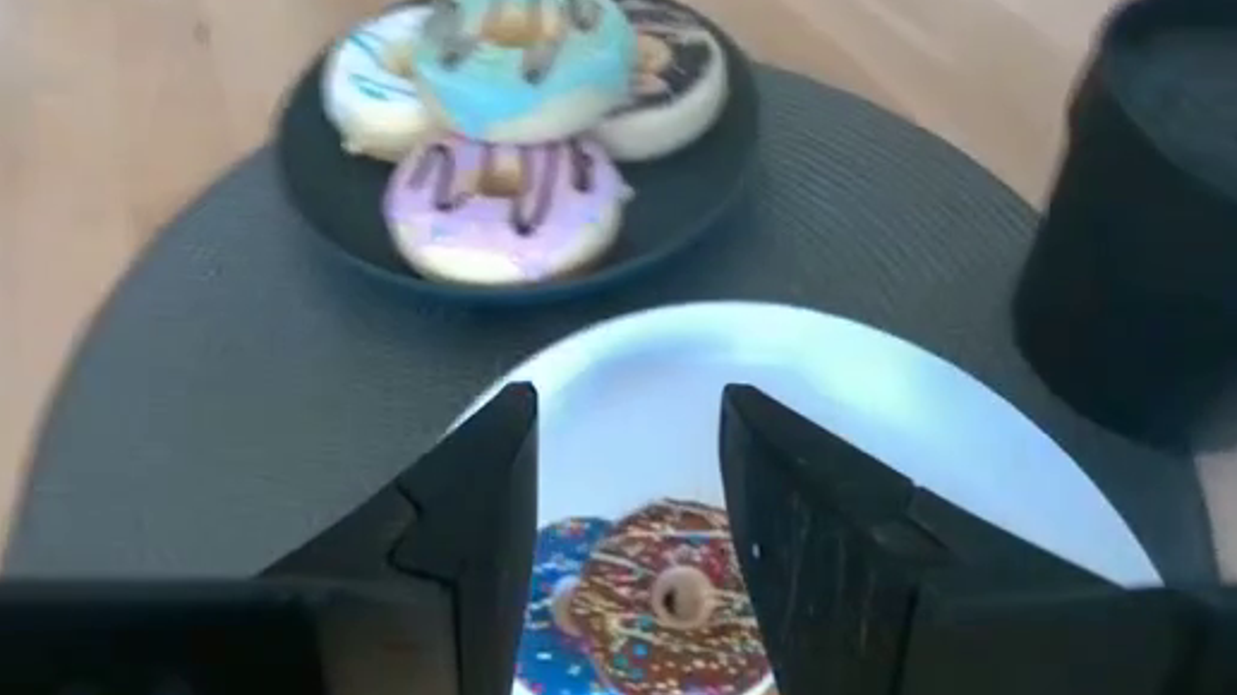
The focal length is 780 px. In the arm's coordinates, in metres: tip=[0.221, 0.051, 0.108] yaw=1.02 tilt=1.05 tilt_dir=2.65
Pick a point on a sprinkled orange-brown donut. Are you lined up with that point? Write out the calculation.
Sprinkled orange-brown donut: pixel (672, 593)
Where the gripper would land if it went straight down: (652, 611)
Error right in the image ≈ 0.005 m
Error up in the image ≈ 0.005 m
Image right, in the arm's axes = (cos(yaw), sin(yaw)) = (cos(1.02), sin(1.02)) = (0.523, 0.852)
Image up, in the arm's axes = (-sin(yaw), cos(yaw)) = (-0.852, 0.523)
Move = error right * image right + error up * image up = 0.005 * (0.523, 0.852) + 0.005 * (-0.852, 0.523) = (-0.002, 0.007) m
Goal = tip + move = (0.221, 0.051) + (-0.002, 0.007) = (0.219, 0.058) m
Length of the move = sqrt((-0.002)^2 + 0.007^2) = 0.007 m
Lined up (within 0.02 m)? 0.007 < 0.02, so yes
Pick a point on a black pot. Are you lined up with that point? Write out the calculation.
Black pot: pixel (1209, 219)
Where the gripper would land if it went straight down: (652, 611)
Error right in the image ≈ 0.131 m
Error up in the image ≈ 0.070 m
Image right, in the arm's axes = (cos(yaw), sin(yaw)) = (cos(1.02), sin(1.02)) = (0.523, 0.852)
Image up, in the arm's axes = (-sin(yaw), cos(yaw)) = (-0.852, 0.523)
Move = error right * image right + error up * image up = 0.131 * (0.523, 0.852) + 0.070 * (-0.852, 0.523) = (0.009, 0.148) m
Goal = tip + move = (0.221, 0.051) + (0.009, 0.148) = (0.230, 0.199) m
Length of the move = sqrt(0.009^2 + 0.148^2) = 0.148 m
Lined up (within 0.02 m)? 0.148 >= 0.02, so no
